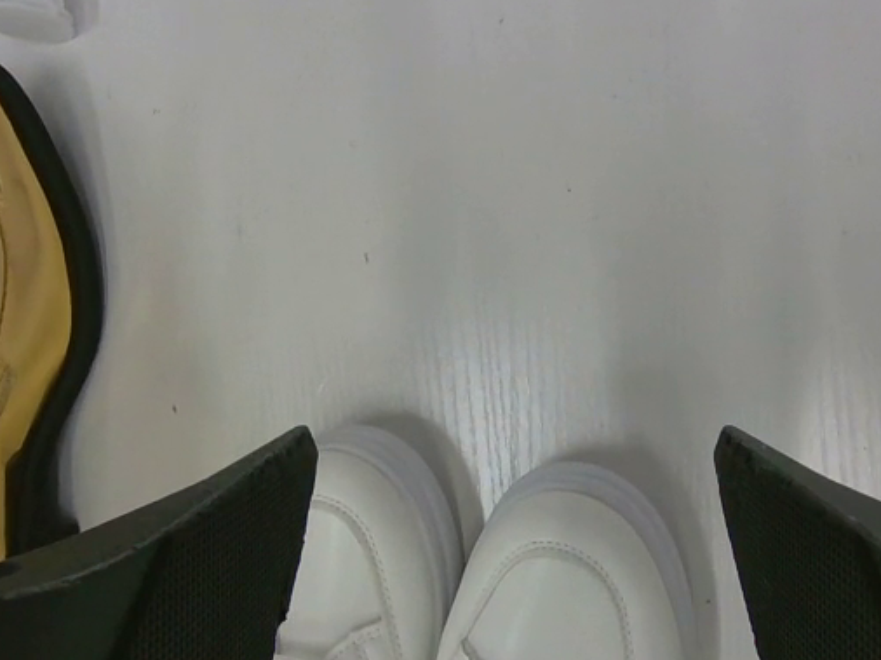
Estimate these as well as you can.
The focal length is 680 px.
gripper has to go right for the white sneaker at pixel [568, 638]? Reply YES or NO.
Answer: YES
Along the tool's pointing axis, how far past the tip is the gold shoe in centimetres? Leave out the unit.
Answer: 13.2
What's the distance from my viewpoint to the white sneaker at pixel [568, 638] in centimetres? Leave out the unit.
Answer: 21.1
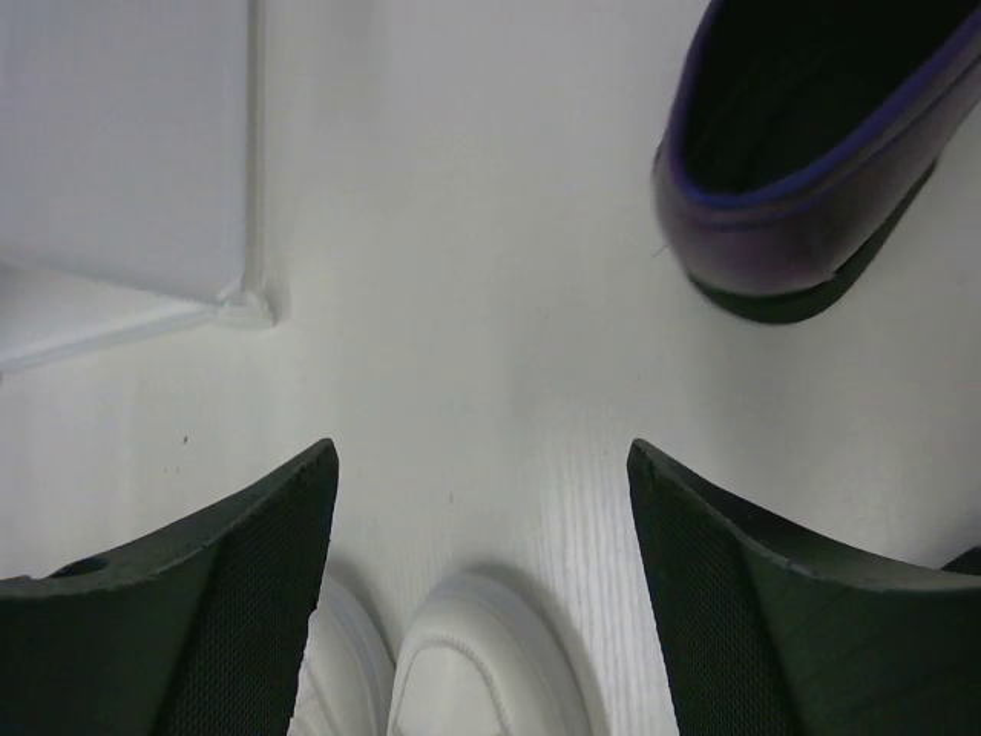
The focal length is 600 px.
gripper has to go right for the glossy purple shoe? Reply YES or NO.
Answer: YES
Along the tool's pointing axis, how far past the tip is the glossy purple shoe in centimetres? Leave out the unit.
Answer: 13.8
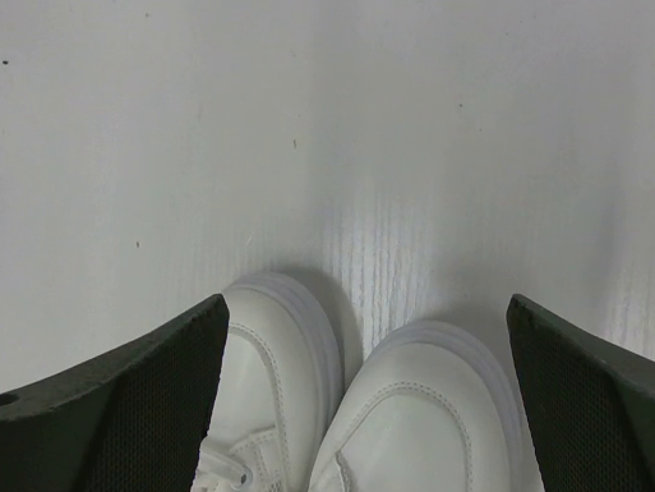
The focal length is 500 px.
gripper has to go right for the white sneaker at pixel [418, 459]? Reply YES or NO.
Answer: YES
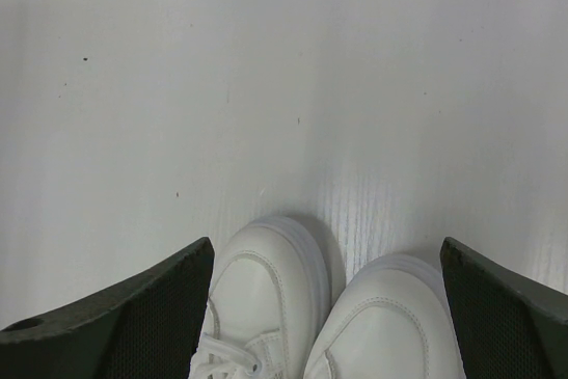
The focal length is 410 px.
gripper has to go right for the white sneaker at pixel [268, 303]? Reply YES or NO.
Answer: NO
